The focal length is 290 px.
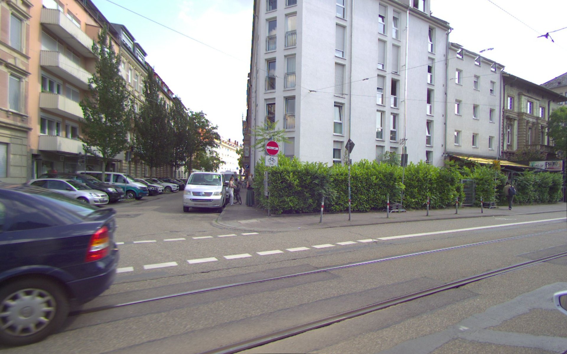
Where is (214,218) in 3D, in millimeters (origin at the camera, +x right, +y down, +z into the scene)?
(-2683, 1434, 10964)

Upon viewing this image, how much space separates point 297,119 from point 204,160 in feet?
155

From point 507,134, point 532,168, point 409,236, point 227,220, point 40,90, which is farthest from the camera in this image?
point 507,134

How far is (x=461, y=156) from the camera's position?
24994 millimetres

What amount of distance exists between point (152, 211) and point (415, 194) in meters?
15.8

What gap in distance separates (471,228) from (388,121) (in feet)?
52.1

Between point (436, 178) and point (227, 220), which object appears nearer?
point (227, 220)

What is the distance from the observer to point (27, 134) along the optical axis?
19036 mm

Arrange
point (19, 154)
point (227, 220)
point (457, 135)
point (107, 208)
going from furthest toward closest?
point (457, 135)
point (19, 154)
point (227, 220)
point (107, 208)

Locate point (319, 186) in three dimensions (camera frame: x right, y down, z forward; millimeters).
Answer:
(1436, 311, 12451)

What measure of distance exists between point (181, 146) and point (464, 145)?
34.5 meters

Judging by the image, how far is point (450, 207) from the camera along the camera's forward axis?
16825 mm

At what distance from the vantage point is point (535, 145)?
33528 mm

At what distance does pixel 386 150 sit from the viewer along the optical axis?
23162 millimetres

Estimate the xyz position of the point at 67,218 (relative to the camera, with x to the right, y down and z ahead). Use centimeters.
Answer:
(-294, 51, 392)

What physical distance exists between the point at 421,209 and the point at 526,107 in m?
32.7

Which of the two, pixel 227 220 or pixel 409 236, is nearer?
pixel 409 236

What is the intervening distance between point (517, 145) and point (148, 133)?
41.8 meters

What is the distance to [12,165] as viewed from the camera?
17.9m

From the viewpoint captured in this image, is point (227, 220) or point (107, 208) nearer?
point (107, 208)

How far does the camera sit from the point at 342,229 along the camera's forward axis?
8.75m

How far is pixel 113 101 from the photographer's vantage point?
1947cm

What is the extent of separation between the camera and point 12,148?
17.9 metres
